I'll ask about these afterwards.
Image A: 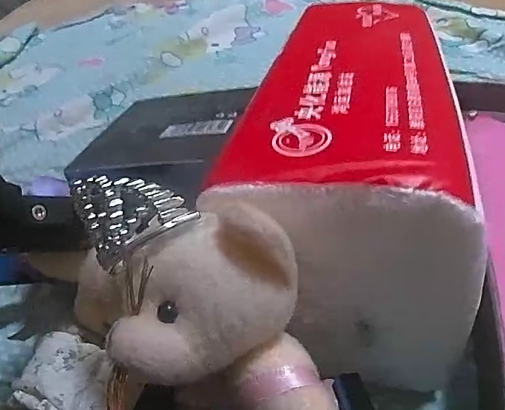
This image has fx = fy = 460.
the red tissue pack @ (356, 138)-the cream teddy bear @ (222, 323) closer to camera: The cream teddy bear
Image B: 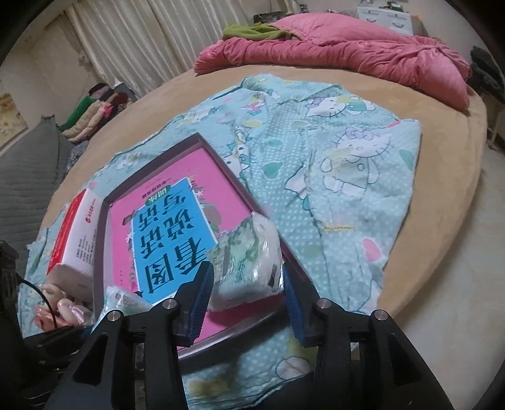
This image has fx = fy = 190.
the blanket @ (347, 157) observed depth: 205 mm
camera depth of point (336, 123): 248 mm
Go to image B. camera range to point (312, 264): 161 mm
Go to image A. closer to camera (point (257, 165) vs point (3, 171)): Point (257, 165)
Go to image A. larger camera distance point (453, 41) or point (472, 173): Point (453, 41)
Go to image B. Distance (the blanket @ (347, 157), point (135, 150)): 519 mm
